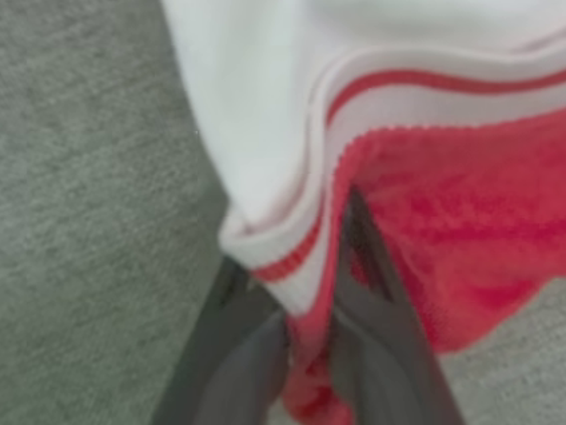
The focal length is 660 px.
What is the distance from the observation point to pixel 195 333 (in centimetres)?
7.9

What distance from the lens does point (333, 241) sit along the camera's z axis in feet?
0.286

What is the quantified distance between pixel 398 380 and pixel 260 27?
47 mm

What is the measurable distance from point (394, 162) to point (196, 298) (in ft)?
0.121

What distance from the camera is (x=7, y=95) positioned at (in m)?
0.088

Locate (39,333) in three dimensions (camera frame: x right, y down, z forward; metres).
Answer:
(-0.037, 0.018, 0.101)

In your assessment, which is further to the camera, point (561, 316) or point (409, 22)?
point (561, 316)

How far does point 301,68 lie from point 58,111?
0.113ft

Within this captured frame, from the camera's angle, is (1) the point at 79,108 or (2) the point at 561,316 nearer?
(1) the point at 79,108

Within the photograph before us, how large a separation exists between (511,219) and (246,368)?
0.050m

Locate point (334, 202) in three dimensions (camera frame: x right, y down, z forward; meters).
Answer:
(0.007, -0.002, 0.088)

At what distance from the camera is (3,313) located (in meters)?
0.099

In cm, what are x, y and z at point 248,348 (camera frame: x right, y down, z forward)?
(-0.4, 1.5, 7.7)

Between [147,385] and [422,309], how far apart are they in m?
0.045

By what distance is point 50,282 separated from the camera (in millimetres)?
99

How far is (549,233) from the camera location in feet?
0.335

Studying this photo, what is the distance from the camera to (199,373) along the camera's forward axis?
0.073 metres

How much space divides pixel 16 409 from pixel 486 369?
78 mm

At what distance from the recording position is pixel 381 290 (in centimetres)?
8.5

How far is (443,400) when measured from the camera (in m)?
0.070
